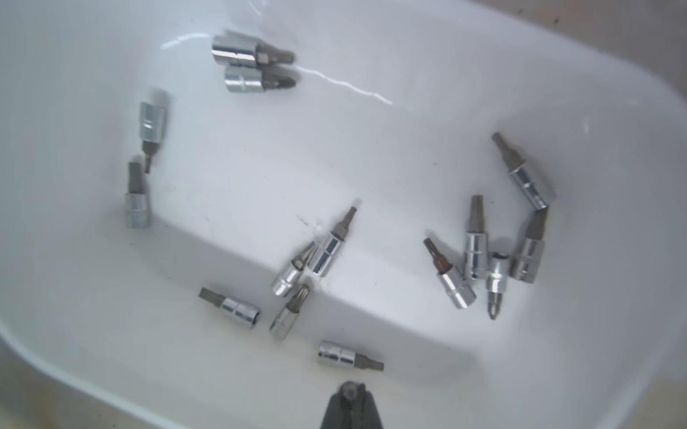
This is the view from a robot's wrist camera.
Estimate the real-world distance between the spot at pixel (401, 58) and the spot at pixel (146, 54).
1) 12.5 cm 2) 19.0 cm 3) 28.7 cm
1)
Next, the distance between the spot at pixel (225, 256) and the spot at pixel (402, 47).
1) 7.0 cm 2) 14.2 cm
2)
Does the spot at pixel (401, 58) or the spot at pixel (225, 256) sit farther from the camera?
1) the spot at pixel (225, 256) 2) the spot at pixel (401, 58)
1)
Distance, the spot at pixel (401, 265) to the spot at pixel (45, 346)?
1) 51.0 cm 2) 15.9 cm 3) 28.5 cm 4) 91.4 cm
2)
I need to know if the spot at pixel (401, 265) is closer than 10 cm to the camera.
1) No 2) Yes
1)
how much further is the spot at pixel (146, 54) than the spot at pixel (45, 346) from the cam
1) 5.8 cm 2) 3.1 cm
2)
What's the camera depth reading for the spot at pixel (402, 47)?
1) 9.2 cm 2) 14.3 cm 3) 3.8 cm 4) 5.9 cm
2)
